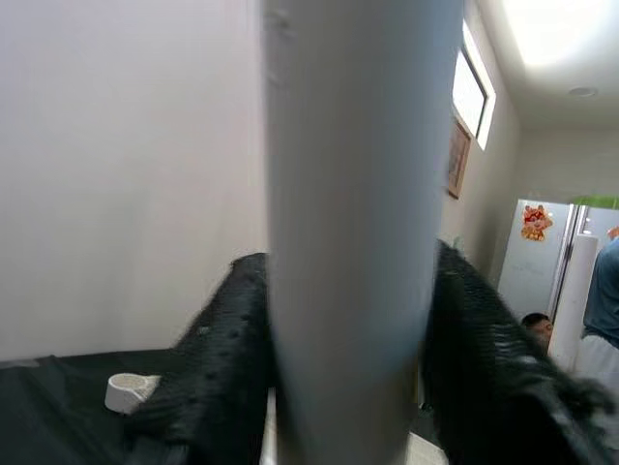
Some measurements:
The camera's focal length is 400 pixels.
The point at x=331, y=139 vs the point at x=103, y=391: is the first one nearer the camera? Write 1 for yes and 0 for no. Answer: 1
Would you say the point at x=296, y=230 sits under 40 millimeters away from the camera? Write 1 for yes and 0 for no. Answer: 0
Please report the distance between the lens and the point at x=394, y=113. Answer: 63 millimeters
